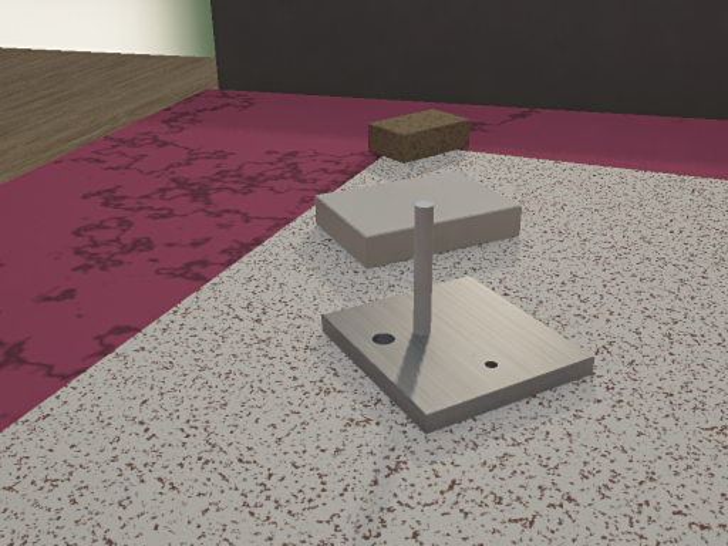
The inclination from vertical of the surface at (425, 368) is 90 deg.
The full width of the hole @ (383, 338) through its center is 0.010 metres.
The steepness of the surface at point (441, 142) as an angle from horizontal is 90 deg.
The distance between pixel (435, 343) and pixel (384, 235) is 0.102 metres.
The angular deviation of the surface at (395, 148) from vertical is 0 deg.
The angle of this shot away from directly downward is 64 deg.
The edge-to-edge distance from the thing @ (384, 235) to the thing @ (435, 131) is 0.083 metres.
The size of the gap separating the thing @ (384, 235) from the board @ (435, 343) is 0.047 metres.
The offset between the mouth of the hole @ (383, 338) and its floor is 0.005 metres.
